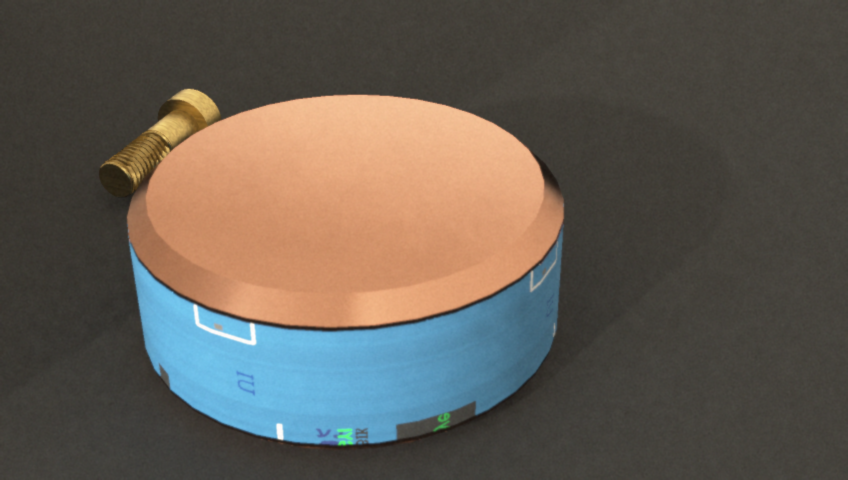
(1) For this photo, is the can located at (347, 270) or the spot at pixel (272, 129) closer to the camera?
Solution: can located at (347, 270)
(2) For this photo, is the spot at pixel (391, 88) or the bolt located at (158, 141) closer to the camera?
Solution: bolt located at (158, 141)
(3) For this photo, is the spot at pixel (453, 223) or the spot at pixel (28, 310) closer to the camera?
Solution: spot at pixel (453, 223)
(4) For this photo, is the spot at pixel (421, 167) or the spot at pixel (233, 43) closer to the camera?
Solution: spot at pixel (421, 167)
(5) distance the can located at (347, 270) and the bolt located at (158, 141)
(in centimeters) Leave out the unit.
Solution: 10.9
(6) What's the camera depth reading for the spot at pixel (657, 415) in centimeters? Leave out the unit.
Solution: 23.3
